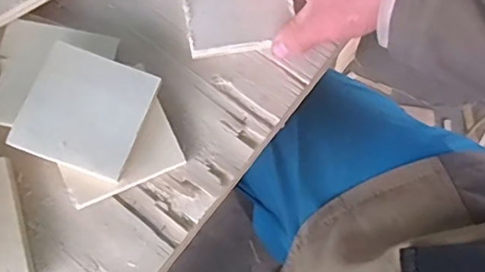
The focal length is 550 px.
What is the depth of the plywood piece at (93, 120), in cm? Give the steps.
Endpoints: (29, 90), (139, 132)
Real size ≈ 9.4 cm
Size in the image = sqrt((139 - 29)^2 + (132 - 90)^2) = 118 px
Distance from the camera = focal length * real size / size in the image = 550 * 9.4 / 118 = 43.8 cm
